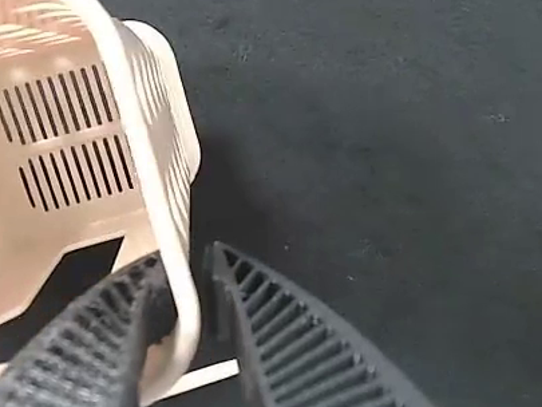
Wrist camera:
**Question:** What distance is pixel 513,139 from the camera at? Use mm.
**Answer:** 261

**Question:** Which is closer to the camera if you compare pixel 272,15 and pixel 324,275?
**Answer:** pixel 324,275

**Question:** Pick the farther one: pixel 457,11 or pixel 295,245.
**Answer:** pixel 457,11

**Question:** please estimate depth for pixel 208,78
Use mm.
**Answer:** 287

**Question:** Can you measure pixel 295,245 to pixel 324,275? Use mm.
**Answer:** 17

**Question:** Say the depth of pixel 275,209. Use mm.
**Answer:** 259

